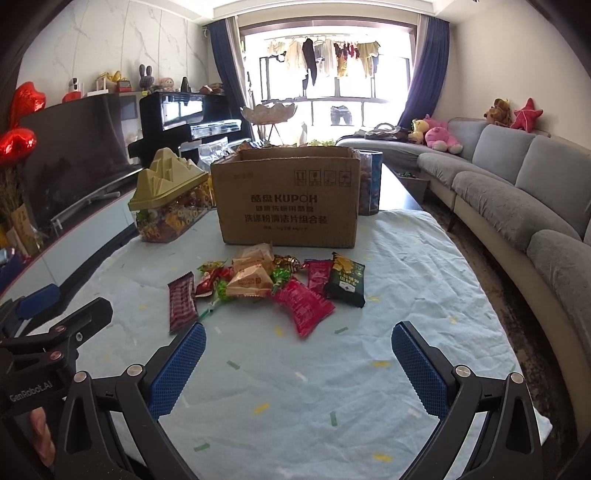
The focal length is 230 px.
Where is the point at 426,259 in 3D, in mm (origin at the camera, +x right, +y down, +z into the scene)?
(210, 9, 332)

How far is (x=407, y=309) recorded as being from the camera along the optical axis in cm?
25.0

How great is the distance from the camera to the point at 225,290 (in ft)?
0.82

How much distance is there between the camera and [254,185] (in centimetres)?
32.9

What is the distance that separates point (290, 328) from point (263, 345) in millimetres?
35

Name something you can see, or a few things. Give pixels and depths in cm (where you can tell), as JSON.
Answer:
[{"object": "dark green packet", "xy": [345, 283], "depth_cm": 26.6}, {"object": "grey sofa", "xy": [517, 207]}, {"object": "pink-red pouch", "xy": [305, 307], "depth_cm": 23.6}, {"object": "open cardboard box", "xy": [290, 207], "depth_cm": 34.1}]

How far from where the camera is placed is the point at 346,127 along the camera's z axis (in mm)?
3760

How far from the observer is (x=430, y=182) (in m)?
1.47

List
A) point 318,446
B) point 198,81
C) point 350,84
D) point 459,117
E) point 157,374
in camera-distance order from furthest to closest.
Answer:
point 350,84, point 198,81, point 459,117, point 318,446, point 157,374

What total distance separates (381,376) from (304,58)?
11.830 feet

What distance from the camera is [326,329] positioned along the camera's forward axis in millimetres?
237

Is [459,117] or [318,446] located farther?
[459,117]

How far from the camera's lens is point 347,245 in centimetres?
36.8

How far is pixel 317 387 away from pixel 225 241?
0.30m

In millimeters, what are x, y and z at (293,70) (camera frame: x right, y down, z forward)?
(-73, -2774, 2607)

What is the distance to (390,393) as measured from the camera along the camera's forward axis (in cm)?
16.4

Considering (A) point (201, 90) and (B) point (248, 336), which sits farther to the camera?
(A) point (201, 90)

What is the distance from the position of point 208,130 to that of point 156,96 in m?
0.60
